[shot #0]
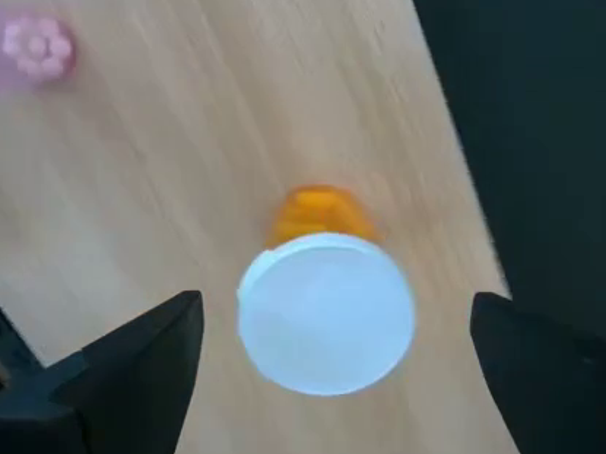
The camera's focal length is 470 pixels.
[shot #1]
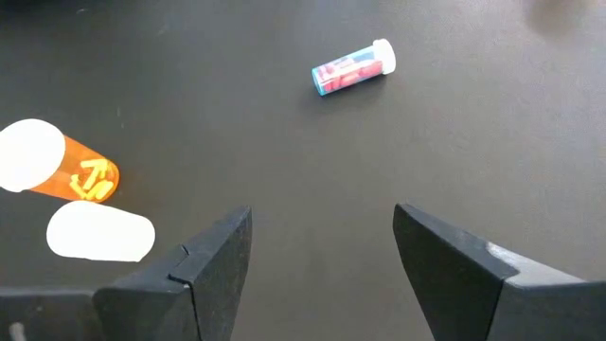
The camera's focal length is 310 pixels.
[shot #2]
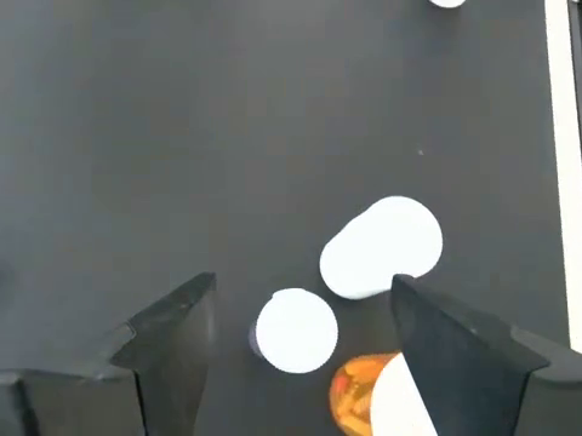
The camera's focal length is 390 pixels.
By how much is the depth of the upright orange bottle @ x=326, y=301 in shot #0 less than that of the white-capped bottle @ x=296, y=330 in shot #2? 0.021 m.
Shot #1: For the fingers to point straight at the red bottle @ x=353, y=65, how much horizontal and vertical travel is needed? Right: 0.029 m; up: 0.047 m.
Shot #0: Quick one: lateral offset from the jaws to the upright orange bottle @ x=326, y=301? Left: 0.003 m.
